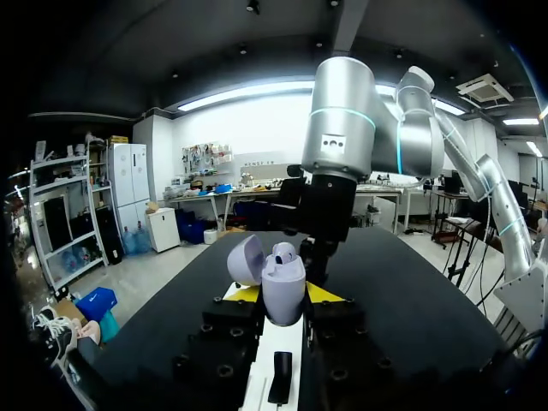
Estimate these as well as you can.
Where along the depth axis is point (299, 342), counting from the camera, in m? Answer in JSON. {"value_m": 0.218}
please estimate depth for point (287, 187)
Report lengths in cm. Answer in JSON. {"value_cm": 208.8}
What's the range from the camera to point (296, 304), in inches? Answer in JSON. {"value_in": 3.9}
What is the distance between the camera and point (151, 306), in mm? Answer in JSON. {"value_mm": 274}
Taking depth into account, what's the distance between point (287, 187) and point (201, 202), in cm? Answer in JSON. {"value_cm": 192.2}
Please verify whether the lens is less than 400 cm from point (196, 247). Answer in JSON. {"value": true}
